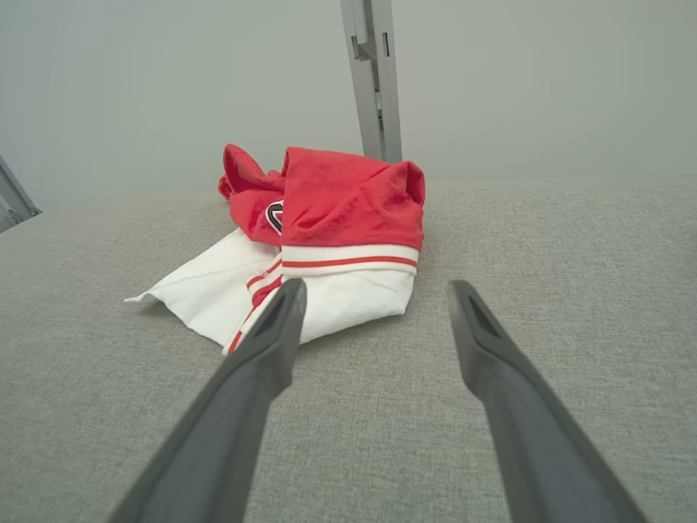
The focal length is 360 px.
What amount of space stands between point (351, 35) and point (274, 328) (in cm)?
65.2

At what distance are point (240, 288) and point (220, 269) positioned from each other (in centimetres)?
3.1

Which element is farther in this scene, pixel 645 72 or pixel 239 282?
pixel 645 72

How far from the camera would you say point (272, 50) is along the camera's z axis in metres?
0.65

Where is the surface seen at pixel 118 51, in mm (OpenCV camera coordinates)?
(-460, -420, 717)

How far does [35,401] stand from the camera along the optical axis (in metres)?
0.24

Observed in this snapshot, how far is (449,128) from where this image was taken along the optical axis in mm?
646

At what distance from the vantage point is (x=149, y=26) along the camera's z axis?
0.68m

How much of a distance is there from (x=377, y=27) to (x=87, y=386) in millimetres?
621

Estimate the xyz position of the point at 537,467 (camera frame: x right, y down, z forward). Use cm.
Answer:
(3.2, 3.5, 6.0)

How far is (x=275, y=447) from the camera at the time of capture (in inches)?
7.13

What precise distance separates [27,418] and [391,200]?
271mm

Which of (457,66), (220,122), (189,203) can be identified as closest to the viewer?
(189,203)

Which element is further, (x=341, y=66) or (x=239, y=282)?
(x=341, y=66)

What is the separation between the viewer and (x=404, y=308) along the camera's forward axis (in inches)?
8.97

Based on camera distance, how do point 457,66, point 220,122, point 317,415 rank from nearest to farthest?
1. point 317,415
2. point 457,66
3. point 220,122

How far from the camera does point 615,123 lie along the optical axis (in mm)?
567

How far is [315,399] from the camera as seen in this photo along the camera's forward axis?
0.647 feet

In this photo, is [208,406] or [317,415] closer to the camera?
[208,406]

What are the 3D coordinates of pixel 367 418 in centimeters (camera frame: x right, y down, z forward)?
(1.0, 8.1, 18.4)

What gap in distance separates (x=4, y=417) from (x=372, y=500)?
9.62 inches

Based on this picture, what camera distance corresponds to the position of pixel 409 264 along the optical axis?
22.9 cm

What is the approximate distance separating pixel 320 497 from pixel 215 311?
150mm
